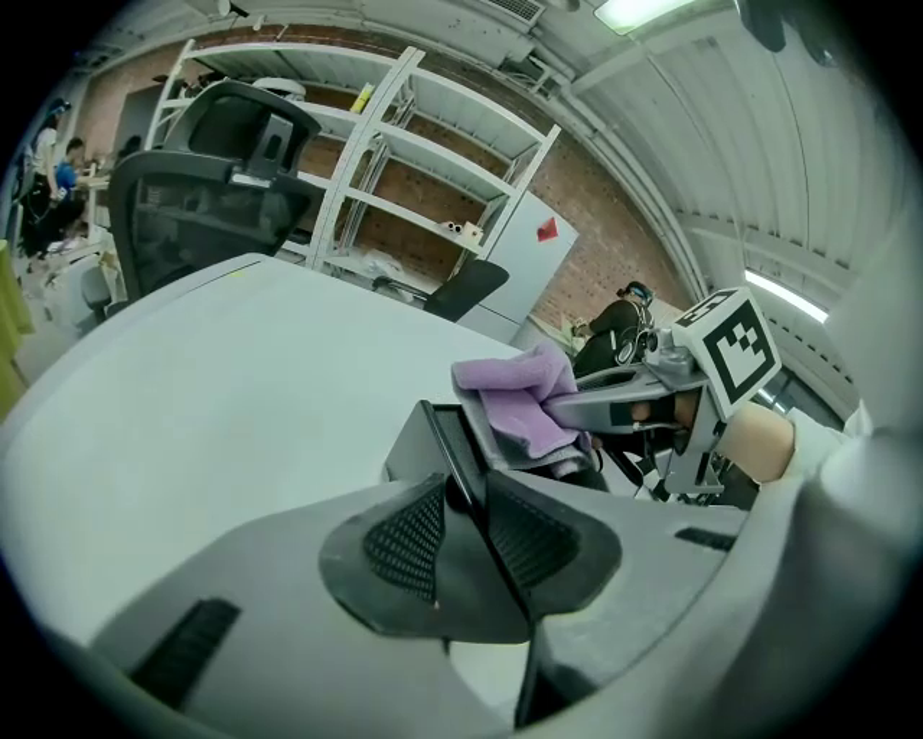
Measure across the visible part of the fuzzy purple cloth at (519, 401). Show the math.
Real size ≈ 7.5 cm
Endpoints: (509, 360), (534, 458)
Size in the image = √((534 - 509)² + (458 - 360)²) = 101 px
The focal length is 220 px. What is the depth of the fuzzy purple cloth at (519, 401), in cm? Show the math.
Depth = focal length × real size / size in the image = 220 × 7.5 / 101 = 16.3 cm
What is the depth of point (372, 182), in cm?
140.1
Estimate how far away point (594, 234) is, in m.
2.01
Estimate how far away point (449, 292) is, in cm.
111.7
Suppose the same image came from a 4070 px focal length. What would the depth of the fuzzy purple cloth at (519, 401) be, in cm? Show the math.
Depth = focal length × real size / size in the image = 4070 × 7.5 / 101 = 302.2 cm
